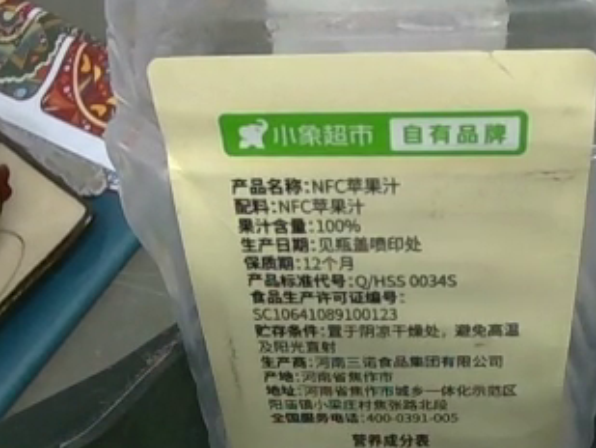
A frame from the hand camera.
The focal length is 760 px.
Q1. what is distance of the surface at [41, 168] to the camera
I need it in millimeters. Just the number.
A1. 511

Q2. The surface at [423, 261] — depth? I need it in millimeters. Just the number.
A2. 104

Q3. Is the distance from the camera to the surface at [323, 145] smaller than the distance from the camera to the surface at [66, 47]? Reply YES or NO.
A3. YES

Q4. how far away is the surface at [413, 416] from the camera in this shot
I need it in millimeters. Just the number.
A4. 114

Q5. Estimate the distance between the camera and the surface at [89, 365]. I need it in millimeters. Just the number.
A5. 464

Q6. how far is the surface at [89, 365] from the surface at [413, 416] in real life
I need it in millimeters. Just the number.
A6. 381

Q7. What's the range from the camera to the surface at [274, 157]? I need it in millimeters. Just the number.
A7. 101

